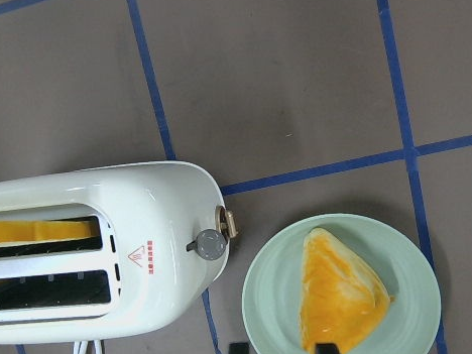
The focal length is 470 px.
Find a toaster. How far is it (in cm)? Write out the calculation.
Location: (120, 282)
Endpoints: (69, 172), (90, 339)
Apparent size = √((90 - 69)² + (339 - 172)²) = 168 px
Actual size ≈ 13.0 cm
Distance from the camera = focal length · actual size / apparent size = 470 · 13.0 / 168 = 36.4 cm
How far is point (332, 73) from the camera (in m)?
0.462
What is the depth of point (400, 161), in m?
0.470
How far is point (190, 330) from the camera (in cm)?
53.3
